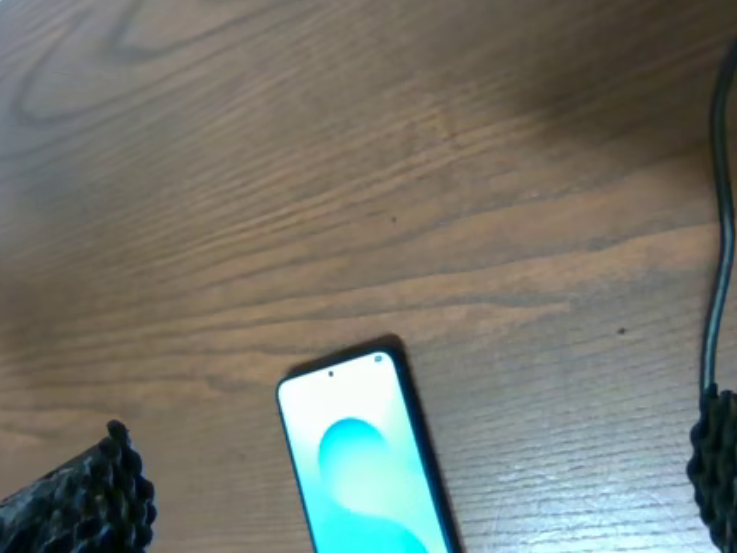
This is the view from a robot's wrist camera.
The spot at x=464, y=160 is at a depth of 257 millimetres.
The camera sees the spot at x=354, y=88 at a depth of 289 millimetres.
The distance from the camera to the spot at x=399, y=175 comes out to 274 millimetres.
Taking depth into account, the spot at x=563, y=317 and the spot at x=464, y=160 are 85 millimetres apart.
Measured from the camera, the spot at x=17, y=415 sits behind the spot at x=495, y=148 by 170 millimetres.
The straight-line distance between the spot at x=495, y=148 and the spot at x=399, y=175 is 50 millimetres.
